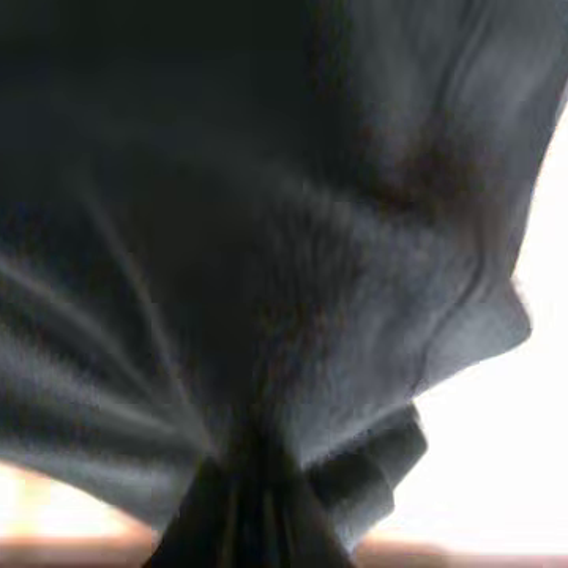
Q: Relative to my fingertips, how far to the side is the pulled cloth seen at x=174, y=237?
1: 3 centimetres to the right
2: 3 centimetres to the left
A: 2: 3 centimetres to the left
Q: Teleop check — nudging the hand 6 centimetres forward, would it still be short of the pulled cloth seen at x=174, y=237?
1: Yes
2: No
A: 1: Yes
